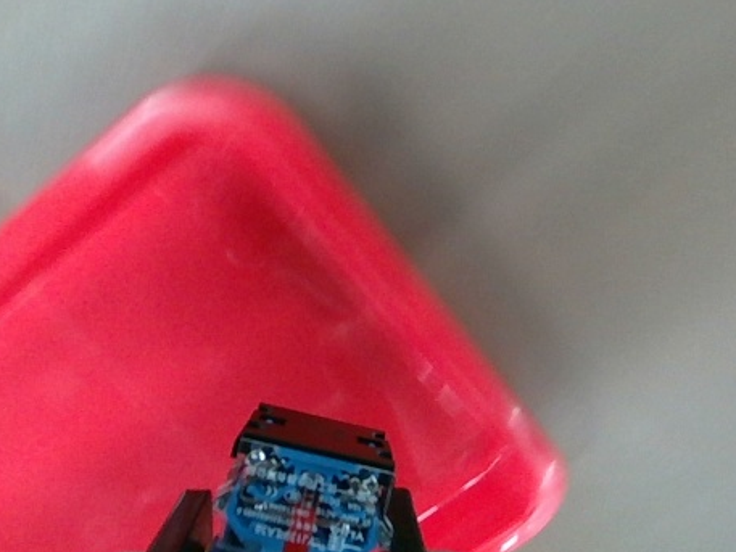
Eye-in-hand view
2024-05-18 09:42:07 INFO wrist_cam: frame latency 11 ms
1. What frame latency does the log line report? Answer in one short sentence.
The log line reports a frame latency of 11 ms.
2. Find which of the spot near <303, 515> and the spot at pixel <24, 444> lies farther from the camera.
the spot at pixel <24, 444>
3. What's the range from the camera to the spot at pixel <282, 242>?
25.7 cm
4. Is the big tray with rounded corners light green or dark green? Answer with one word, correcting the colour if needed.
Red
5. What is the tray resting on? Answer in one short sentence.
The tray is resting on a plain grey surface.
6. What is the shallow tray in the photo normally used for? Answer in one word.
Holding
